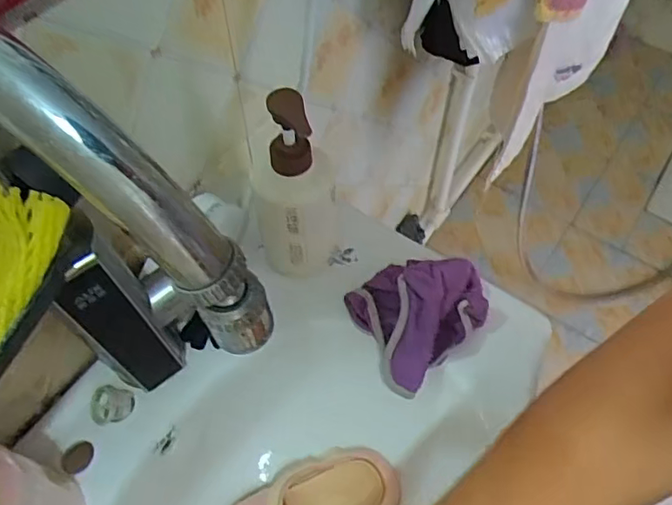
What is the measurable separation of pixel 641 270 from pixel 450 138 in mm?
700

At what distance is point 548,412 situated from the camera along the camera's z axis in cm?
31.4

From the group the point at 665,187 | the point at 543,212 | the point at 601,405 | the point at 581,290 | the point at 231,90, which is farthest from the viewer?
the point at 665,187

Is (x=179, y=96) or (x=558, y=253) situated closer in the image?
(x=179, y=96)

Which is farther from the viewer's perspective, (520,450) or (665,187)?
(665,187)

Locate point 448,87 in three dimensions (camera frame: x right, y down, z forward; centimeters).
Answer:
(20.7, -30.3, 104.7)

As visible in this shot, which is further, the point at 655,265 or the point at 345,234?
the point at 655,265

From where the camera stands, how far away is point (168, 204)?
0.552 feet

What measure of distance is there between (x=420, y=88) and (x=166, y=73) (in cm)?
57.7

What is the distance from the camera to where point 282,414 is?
0.571 metres

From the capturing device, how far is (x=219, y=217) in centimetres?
53.9

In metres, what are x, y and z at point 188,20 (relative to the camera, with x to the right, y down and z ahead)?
(-0.110, -0.173, 0.427)

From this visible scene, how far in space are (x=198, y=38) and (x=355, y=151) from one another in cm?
41.0

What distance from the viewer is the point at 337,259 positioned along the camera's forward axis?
592 millimetres

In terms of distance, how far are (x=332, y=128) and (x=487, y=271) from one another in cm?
88.5

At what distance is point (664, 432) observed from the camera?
293 mm

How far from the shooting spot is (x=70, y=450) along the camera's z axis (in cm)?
48.9

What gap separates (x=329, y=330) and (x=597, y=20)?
21.01 inches

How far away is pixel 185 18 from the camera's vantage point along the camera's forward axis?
0.424 metres

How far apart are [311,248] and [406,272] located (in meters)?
0.101

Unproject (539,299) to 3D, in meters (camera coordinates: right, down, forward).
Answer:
(0.512, 0.117, 1.438)

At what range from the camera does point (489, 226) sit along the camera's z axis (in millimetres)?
1502

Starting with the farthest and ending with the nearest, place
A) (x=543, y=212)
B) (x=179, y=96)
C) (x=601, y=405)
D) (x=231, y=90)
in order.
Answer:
(x=543, y=212)
(x=231, y=90)
(x=179, y=96)
(x=601, y=405)
